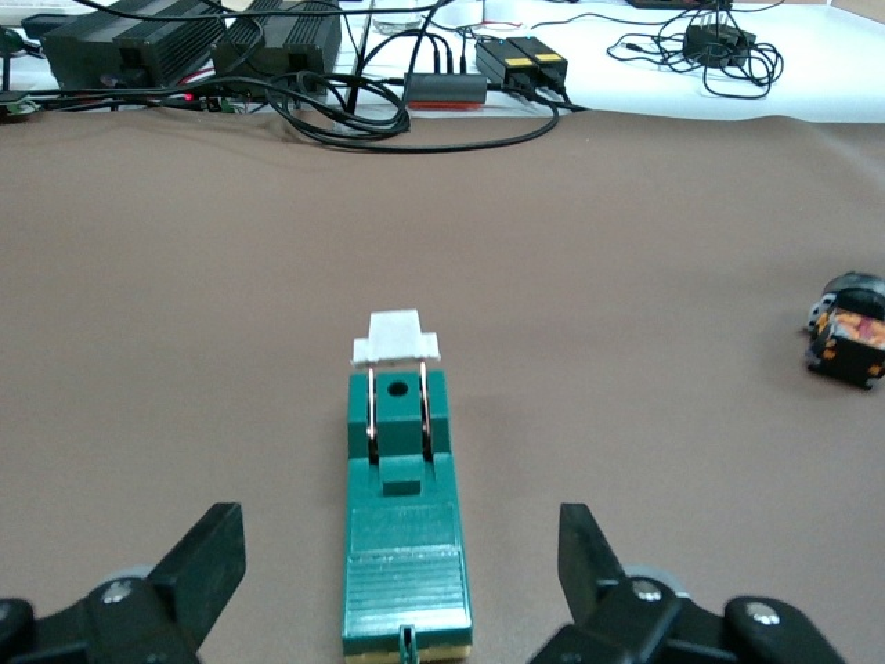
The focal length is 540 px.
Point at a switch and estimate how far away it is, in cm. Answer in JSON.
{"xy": [405, 526], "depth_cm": 19.7}
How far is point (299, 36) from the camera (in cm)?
59.5
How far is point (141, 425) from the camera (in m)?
0.263
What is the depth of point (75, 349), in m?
0.300
